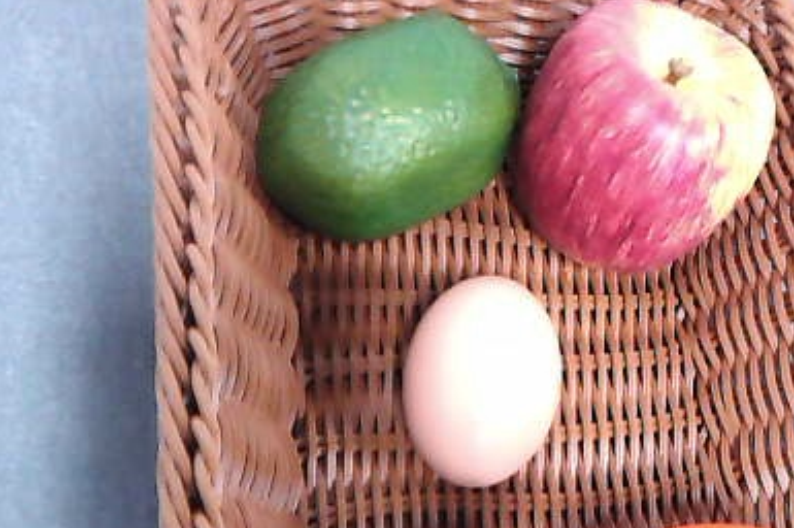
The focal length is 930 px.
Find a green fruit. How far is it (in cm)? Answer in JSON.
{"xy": [384, 130], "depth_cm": 24.5}
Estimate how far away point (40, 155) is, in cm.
28.5
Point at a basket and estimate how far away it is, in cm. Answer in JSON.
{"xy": [733, 388], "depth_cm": 29.5}
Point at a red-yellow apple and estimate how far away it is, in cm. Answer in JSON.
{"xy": [650, 110], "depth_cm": 24.8}
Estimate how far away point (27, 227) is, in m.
0.28
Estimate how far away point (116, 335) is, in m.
0.27
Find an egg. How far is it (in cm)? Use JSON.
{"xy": [481, 374], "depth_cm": 24.4}
